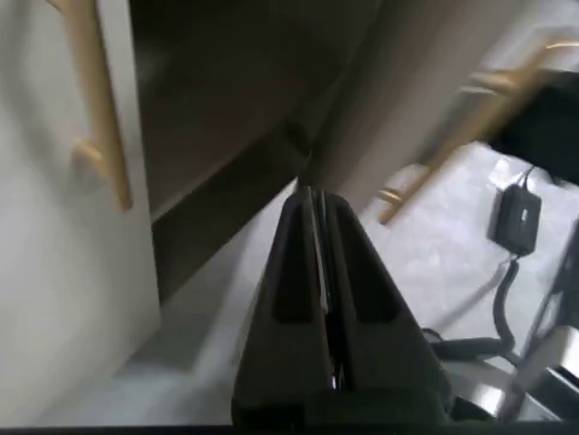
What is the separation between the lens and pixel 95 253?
0.38 m

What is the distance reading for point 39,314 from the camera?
363 millimetres

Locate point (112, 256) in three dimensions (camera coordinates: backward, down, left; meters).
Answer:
(-0.411, 0.041, 0.185)

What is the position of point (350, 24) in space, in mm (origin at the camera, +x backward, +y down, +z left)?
(-570, -277, -88)

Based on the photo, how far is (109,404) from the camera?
663 millimetres

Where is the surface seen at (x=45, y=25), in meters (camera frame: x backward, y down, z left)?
(-0.196, -0.096, 0.122)

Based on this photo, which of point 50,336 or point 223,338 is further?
point 223,338

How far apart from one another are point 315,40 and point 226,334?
556 millimetres

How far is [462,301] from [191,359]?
0.63 m

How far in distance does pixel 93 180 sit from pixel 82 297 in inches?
6.75

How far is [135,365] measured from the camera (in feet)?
2.32

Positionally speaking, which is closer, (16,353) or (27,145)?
(27,145)

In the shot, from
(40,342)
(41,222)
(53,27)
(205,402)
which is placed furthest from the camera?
(205,402)

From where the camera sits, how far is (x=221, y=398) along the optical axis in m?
0.71

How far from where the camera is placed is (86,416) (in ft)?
2.12

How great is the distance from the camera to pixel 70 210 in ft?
1.00

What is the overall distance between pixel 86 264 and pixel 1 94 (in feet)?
0.69

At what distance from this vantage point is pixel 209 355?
0.75 metres

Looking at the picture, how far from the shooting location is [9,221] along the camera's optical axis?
0.849 ft

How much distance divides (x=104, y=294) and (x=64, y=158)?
23.5 cm

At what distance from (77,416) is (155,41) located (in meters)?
0.60

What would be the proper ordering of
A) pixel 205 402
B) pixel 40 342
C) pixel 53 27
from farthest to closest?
pixel 205 402
pixel 40 342
pixel 53 27

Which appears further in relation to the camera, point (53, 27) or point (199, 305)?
point (199, 305)
